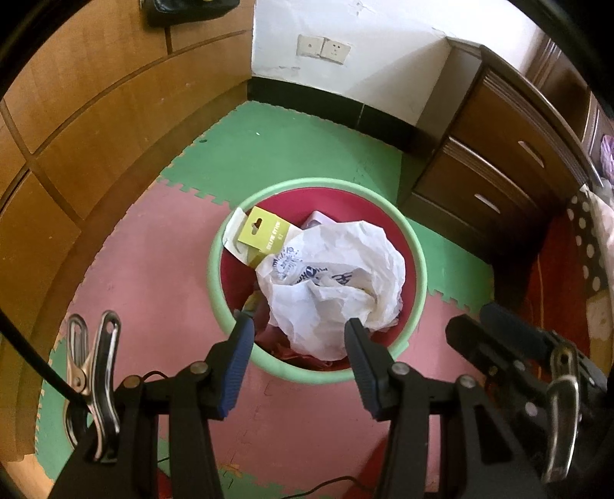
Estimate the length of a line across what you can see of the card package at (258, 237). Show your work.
Actual size ~ 6.1 cm
Edge pixels: (243, 263), (272, 213)
Size in the image = sqrt((272 - 243)**2 + (263 - 213)**2) = 58 px
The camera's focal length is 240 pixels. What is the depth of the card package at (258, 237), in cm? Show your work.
Distance from the camera = focal length * actual size / size in the image = 240 * 6.1 / 58 = 25.2 cm
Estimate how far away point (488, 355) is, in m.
0.067
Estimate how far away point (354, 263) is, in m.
0.204
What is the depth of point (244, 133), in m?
0.702
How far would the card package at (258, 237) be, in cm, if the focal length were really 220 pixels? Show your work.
Distance from the camera = focal length * actual size / size in the image = 220 * 6.1 / 58 = 23.1 cm
